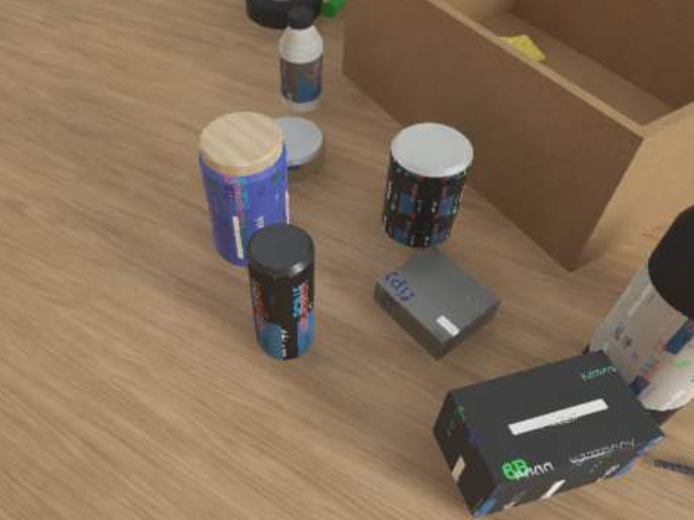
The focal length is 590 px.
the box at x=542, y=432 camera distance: 44 cm
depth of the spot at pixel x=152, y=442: 48 cm
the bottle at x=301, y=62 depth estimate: 70 cm
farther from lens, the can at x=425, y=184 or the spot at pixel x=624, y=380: the can at x=425, y=184
